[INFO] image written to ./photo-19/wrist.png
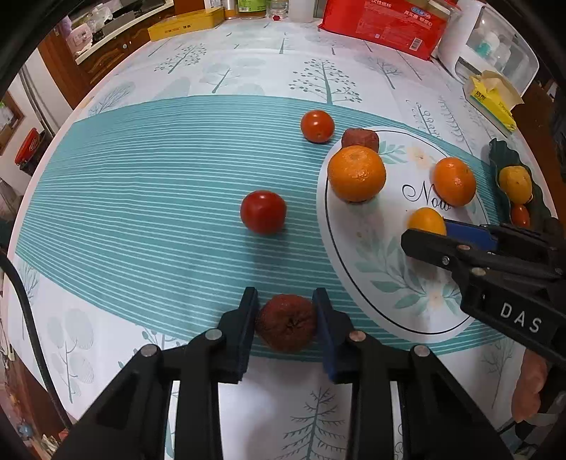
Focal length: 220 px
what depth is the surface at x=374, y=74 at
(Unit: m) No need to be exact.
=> 0.23
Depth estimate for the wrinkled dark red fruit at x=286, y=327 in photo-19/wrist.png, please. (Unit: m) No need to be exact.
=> 0.10
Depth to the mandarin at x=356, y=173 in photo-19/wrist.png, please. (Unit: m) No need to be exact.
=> 0.12
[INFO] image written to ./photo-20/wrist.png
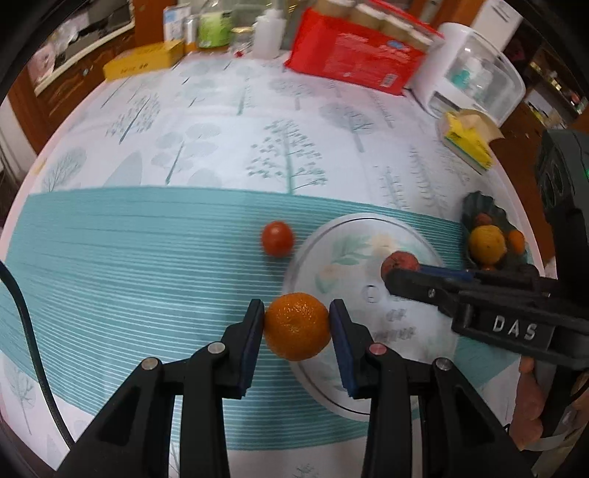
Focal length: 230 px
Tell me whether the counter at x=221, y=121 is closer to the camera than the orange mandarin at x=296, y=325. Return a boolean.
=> False
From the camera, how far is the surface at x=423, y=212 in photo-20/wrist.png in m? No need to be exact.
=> 0.25
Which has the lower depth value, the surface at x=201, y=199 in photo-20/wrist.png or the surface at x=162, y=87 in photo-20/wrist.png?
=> surface at x=201, y=199 in photo-20/wrist.png
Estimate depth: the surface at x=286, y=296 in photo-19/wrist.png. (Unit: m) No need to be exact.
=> 0.11
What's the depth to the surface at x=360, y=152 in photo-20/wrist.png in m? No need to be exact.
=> 0.27
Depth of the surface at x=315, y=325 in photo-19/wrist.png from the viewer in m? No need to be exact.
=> 0.10
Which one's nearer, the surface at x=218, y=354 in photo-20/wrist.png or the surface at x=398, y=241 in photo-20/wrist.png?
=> surface at x=218, y=354 in photo-20/wrist.png
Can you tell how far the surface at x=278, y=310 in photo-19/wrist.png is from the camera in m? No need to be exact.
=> 0.10
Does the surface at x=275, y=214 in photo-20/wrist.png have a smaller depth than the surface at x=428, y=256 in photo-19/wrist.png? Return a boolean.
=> False
